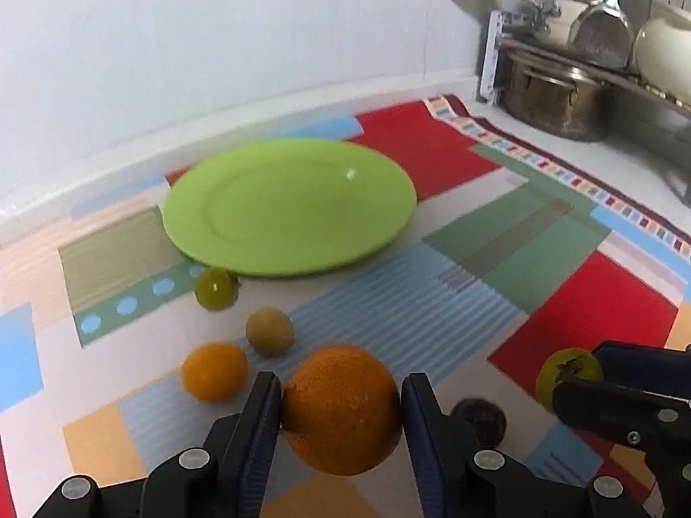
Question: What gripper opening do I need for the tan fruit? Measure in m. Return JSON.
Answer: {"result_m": 0.028}

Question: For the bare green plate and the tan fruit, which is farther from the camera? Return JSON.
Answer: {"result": "bare green plate"}

